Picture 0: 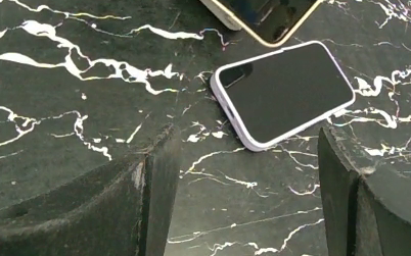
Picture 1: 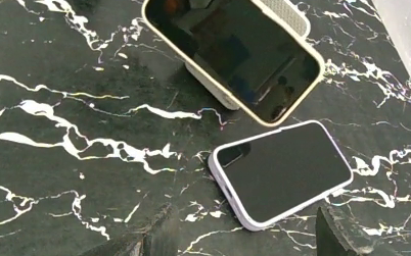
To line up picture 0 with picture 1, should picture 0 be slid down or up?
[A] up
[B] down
[B]
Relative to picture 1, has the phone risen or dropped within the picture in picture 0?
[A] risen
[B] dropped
[A]
